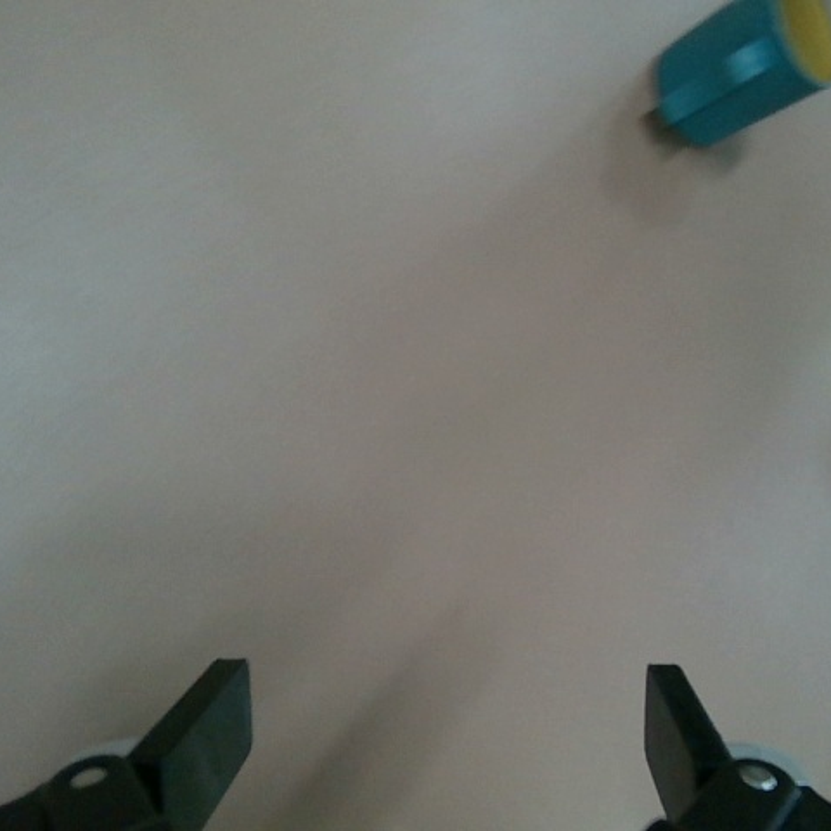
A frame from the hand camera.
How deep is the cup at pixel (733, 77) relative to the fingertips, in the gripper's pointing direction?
27.3 centimeters
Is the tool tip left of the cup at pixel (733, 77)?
yes
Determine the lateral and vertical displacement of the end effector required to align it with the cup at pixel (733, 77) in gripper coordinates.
right 16.0 centimeters, up 25.4 centimeters
